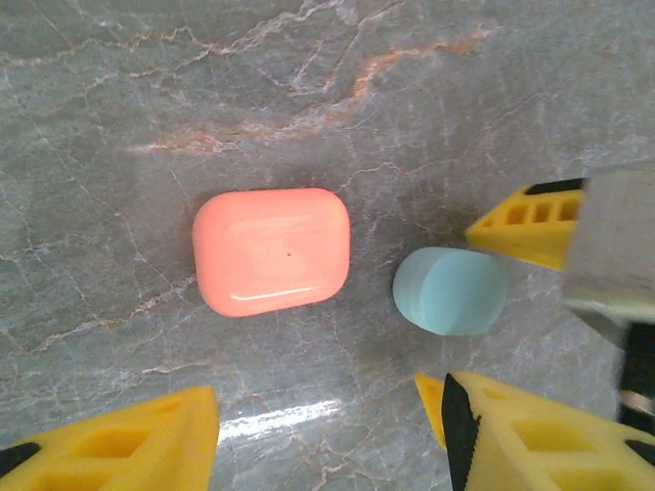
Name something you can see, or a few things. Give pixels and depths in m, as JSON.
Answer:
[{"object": "salmon-pink charging case", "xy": [271, 251], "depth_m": 0.141}, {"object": "teal case", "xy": [451, 292], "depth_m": 0.183}]

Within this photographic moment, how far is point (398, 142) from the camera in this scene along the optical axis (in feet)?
0.610

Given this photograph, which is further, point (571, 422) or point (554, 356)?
point (554, 356)

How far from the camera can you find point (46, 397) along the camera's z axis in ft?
0.430

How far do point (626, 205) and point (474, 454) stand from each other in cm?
7.3

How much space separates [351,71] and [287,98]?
0.033m

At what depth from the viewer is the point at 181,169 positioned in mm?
141

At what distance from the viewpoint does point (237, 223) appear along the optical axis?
0.439 feet

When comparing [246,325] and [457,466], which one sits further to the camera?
[246,325]

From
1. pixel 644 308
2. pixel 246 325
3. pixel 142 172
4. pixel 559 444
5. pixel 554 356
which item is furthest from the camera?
pixel 554 356

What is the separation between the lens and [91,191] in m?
0.129

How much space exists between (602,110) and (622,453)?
0.279 m

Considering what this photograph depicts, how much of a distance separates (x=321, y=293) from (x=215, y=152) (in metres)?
0.066

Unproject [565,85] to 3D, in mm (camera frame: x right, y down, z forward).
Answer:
(147, -98, 241)

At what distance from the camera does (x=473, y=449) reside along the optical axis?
6.8 cm

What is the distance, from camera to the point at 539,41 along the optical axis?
0.224 m

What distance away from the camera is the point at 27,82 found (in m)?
0.117

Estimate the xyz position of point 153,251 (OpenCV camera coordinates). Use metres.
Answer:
(-0.059, 0.002, 0.141)
